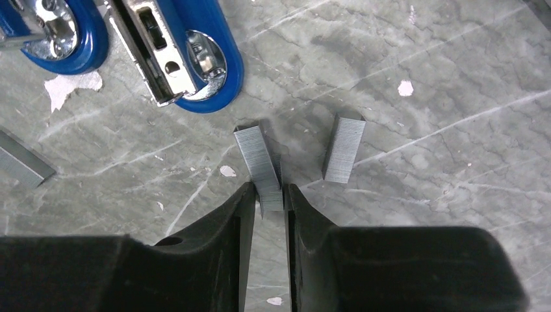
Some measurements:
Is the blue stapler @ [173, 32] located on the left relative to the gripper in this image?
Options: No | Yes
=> Yes
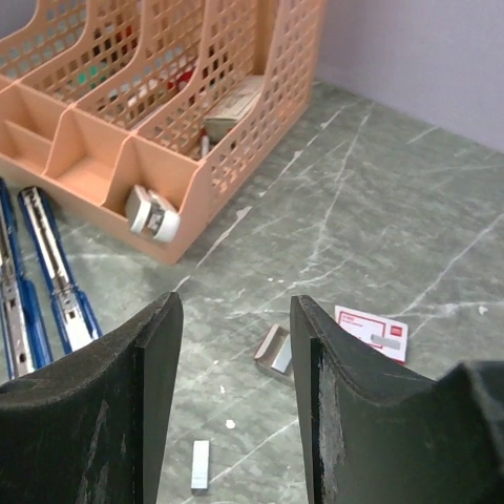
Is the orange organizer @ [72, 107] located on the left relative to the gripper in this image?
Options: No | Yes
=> Yes
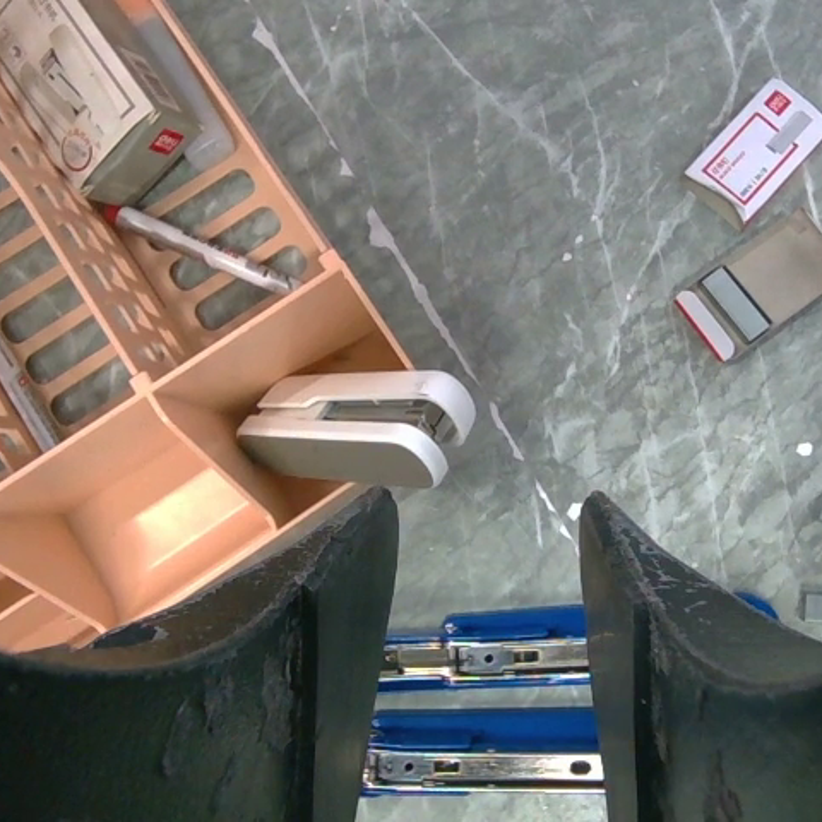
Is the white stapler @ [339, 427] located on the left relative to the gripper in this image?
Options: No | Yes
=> Yes
